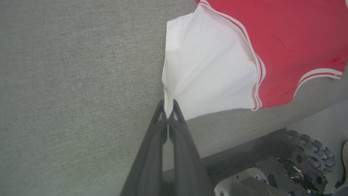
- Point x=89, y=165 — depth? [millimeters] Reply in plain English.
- Along the camera's viewing axis, point x=89, y=165 is 143 mm out.
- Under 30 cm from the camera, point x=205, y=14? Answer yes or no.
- Yes
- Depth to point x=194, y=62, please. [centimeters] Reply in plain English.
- Measured from the camera, point x=194, y=62 is 16.7 cm away.
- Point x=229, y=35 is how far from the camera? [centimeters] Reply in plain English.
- Point x=229, y=35 is at a depth of 18.4 cm.
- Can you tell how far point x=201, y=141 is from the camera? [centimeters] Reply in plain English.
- The range from the camera to point x=201, y=141 is 17.7 cm.
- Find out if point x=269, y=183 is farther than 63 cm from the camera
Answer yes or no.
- No
